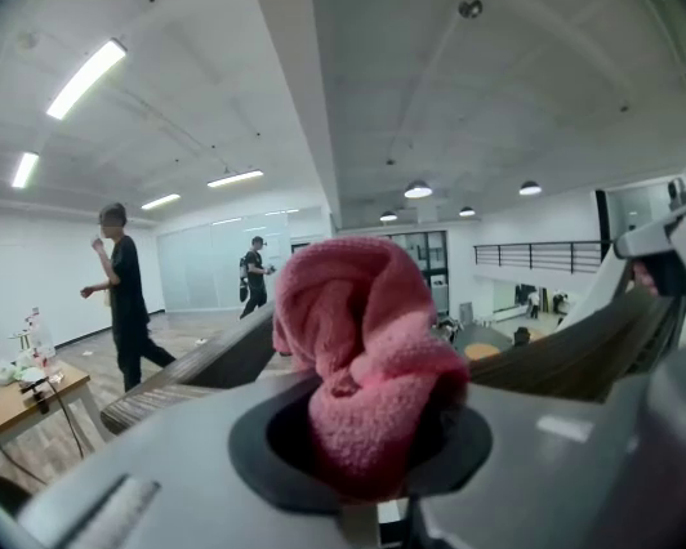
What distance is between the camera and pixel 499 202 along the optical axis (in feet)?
17.57

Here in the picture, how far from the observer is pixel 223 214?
4.49m

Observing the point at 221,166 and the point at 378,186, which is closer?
the point at 221,166

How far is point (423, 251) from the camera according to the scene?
795.5cm

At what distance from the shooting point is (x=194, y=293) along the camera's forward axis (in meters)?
4.54

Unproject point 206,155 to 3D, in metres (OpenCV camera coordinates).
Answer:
(-2.956, -2.555, 3.280)

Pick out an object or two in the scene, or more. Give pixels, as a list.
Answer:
- cloth (369, 364)

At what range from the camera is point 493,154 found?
3797 millimetres

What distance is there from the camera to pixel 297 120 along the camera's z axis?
9.431 feet

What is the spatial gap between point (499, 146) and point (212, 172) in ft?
23.55

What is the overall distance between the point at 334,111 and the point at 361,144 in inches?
47.43

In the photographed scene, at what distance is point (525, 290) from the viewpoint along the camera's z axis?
6.96 metres

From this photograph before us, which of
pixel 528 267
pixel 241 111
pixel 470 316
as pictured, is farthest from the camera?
pixel 470 316

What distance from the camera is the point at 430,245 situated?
26.029 feet

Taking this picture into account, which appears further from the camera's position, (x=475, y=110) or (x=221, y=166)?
(x=221, y=166)

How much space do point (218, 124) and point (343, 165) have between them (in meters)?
3.02

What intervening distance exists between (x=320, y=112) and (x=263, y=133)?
112.12 inches

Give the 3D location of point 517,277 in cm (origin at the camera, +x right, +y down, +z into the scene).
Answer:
(584.0, 13.7, 512.2)
